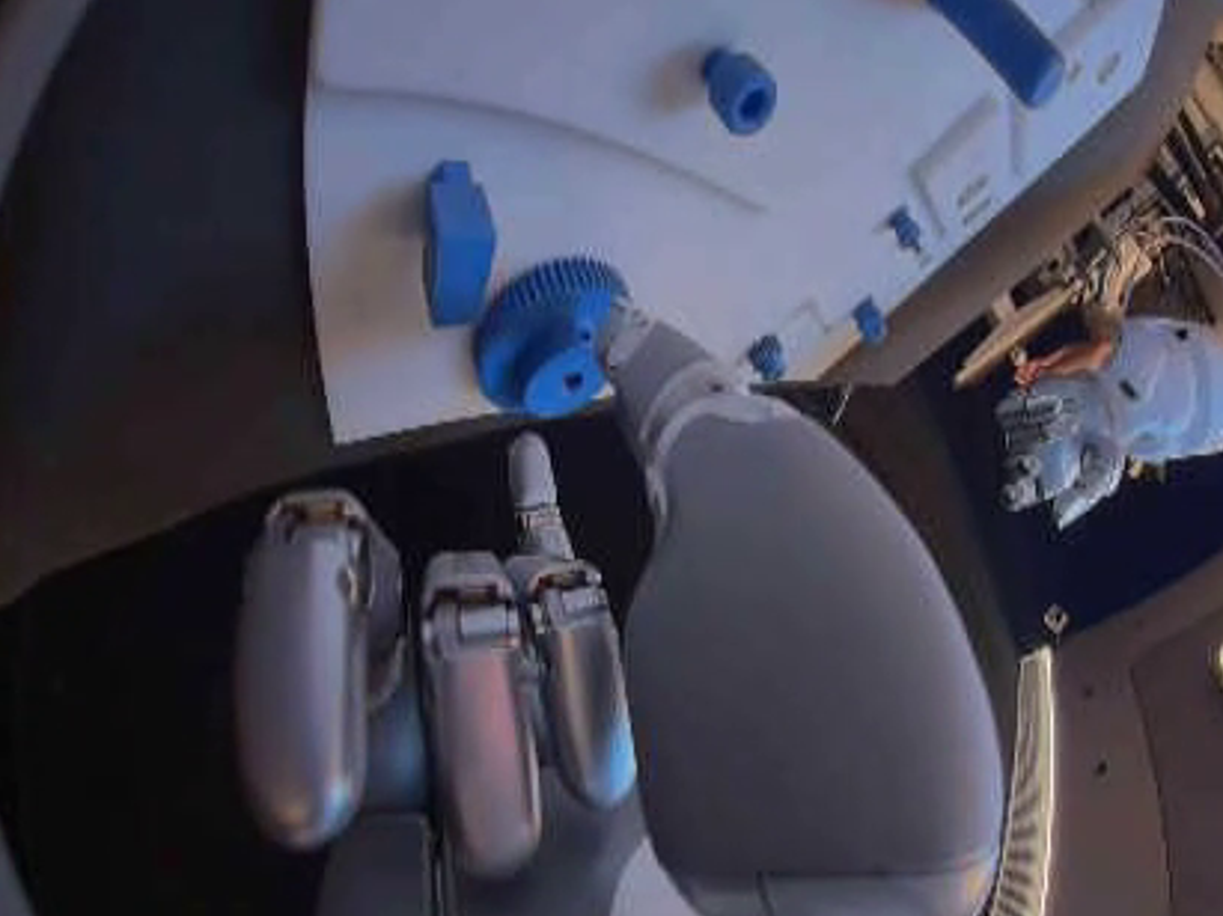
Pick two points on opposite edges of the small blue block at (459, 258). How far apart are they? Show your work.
Physical span ~ 3.1 cm
Opposite edges: (459, 162), (459, 325)
Span in pixels = 325 - 162 = 163 px
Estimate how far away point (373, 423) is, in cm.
13.0
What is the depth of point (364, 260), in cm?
7.9
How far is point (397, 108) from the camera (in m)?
0.055
